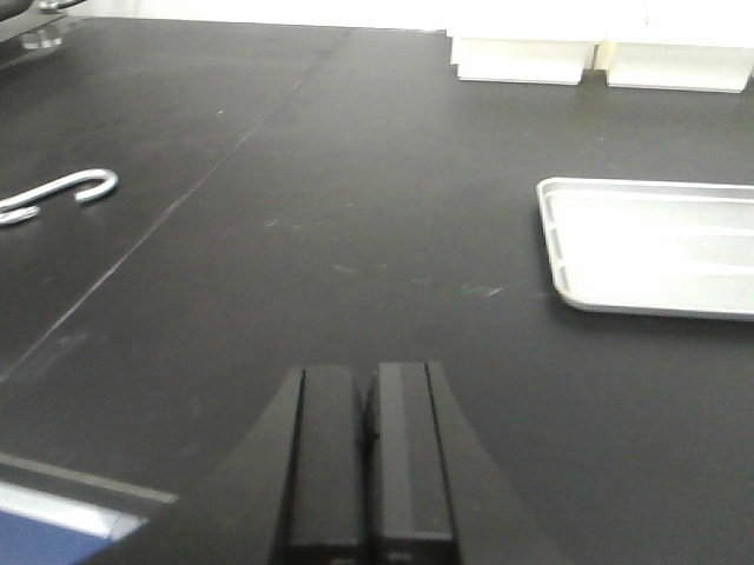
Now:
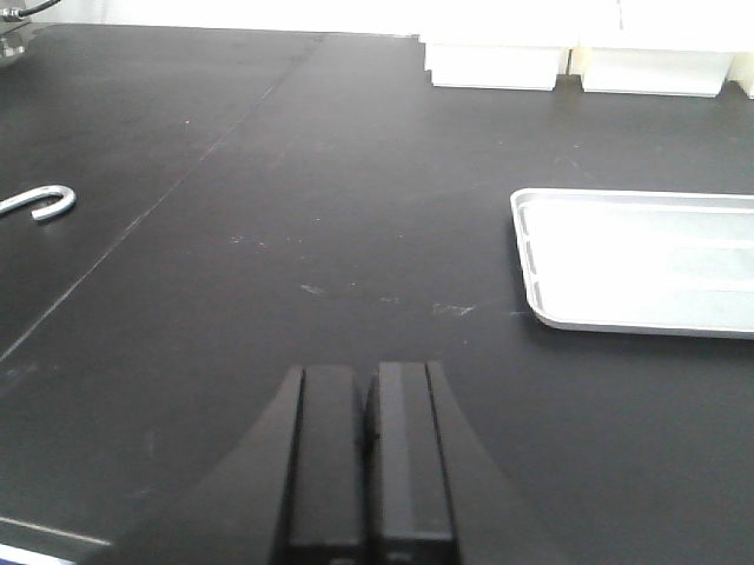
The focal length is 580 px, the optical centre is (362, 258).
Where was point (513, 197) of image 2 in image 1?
[539, 185]
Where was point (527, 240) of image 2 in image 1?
[553, 227]
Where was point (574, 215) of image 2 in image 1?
[599, 204]
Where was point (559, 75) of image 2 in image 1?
[584, 70]
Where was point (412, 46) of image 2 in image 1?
[440, 41]
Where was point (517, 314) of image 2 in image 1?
[544, 296]
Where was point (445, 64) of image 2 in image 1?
[473, 58]
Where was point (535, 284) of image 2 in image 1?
[561, 268]
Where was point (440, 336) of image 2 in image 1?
[468, 315]
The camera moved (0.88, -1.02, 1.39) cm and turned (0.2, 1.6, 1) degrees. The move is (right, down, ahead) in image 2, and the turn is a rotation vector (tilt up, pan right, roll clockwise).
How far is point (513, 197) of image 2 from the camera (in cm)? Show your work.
Same point in image 1: (539, 185)
Lens distortion: small
Without the rotation = (539, 185) rotated by (-0.2, -1.6, -1) degrees = (520, 185)
Shift in y = 185 - 197 = -12 px
Pixels from centre = 185 - 258 = -73 px
Depth = (focal length * move down - pixels from centre * move ahead) / shift = (580 * (-1.02) - (-73) * 1.39) / (-12) = (-591.6 - (-101.47)) / (-12) = -490.13 / (-12) = 40.8 cm
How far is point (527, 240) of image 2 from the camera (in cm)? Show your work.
Same point in image 1: (553, 227)
Lens distortion: small
Without the rotation = (553, 227) rotated by (-0.2, -1.6, -1) degrees = (535, 226)
Shift in y = 226 - 240 = -14 px
Pixels from centre = 226 - 258 = -32 px
Depth = (focal length * move down - pixels from centre * move ahead) / shift = (580 * (-1.02) - (-32) * 1.39) / (-14) = (-591.6 - (-44.48)) / (-14) = -547.12 / (-14) = 39.1 cm
